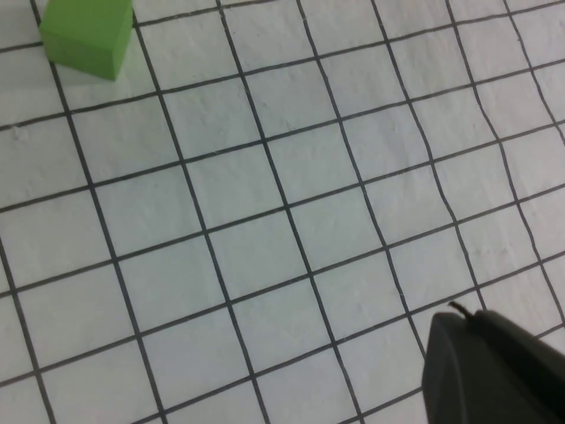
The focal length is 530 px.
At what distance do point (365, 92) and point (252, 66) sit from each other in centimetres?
7.4

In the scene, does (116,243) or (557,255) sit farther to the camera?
(557,255)

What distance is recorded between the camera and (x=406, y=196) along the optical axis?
1.100ft

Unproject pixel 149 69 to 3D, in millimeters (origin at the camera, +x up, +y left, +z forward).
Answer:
(82, 77, 304)

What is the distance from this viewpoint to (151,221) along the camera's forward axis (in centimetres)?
28.8

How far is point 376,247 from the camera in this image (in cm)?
32.3

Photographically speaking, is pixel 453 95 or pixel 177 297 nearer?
pixel 177 297

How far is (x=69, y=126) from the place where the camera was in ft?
0.935

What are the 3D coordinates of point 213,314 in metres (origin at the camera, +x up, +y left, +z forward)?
(-0.056, 0.038, 0.289)

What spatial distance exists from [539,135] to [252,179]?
20.5 cm

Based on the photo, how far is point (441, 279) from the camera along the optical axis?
0.332 metres

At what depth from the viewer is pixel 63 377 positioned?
262 mm

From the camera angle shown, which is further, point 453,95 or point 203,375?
point 453,95

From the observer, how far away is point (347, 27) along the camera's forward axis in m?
0.346

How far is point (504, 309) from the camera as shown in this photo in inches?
13.39

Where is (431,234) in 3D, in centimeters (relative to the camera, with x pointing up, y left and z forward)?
(-1.4, -9.2, 33.5)

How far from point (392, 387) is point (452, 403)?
23.1cm

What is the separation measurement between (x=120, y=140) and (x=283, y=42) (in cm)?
11.9

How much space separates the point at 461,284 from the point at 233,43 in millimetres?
203

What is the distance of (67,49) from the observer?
26.9 cm

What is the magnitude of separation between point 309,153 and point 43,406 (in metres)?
0.199
